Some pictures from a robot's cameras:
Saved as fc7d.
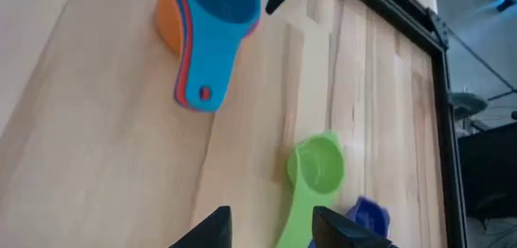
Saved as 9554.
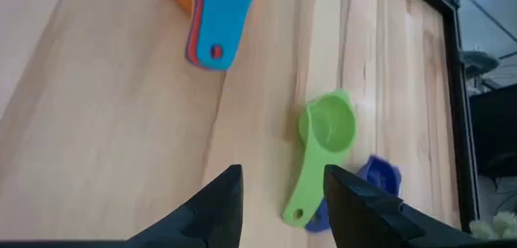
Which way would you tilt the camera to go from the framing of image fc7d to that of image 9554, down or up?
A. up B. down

B

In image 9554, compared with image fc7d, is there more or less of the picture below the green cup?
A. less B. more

B

